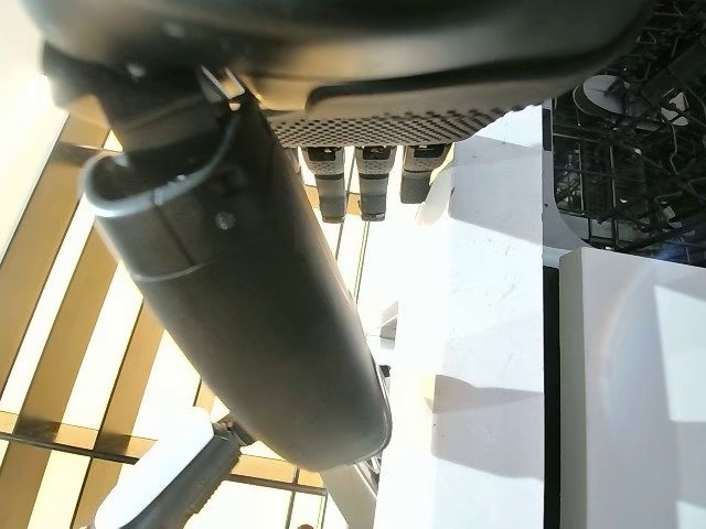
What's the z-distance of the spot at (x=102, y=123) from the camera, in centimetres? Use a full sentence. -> The distance between the camera and the spot at (x=102, y=123) comes out to 4.8 cm.
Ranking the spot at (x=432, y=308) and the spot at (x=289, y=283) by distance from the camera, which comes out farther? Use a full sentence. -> Of the pair the spot at (x=432, y=308) and the spot at (x=289, y=283), the one farther out is the spot at (x=432, y=308).
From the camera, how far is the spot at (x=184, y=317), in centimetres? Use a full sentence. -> In camera coordinates, the spot at (x=184, y=317) has a depth of 5.7 cm.
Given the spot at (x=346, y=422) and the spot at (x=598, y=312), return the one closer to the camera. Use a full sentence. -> Of the spot at (x=346, y=422) and the spot at (x=598, y=312), the camera is closer to the spot at (x=346, y=422).
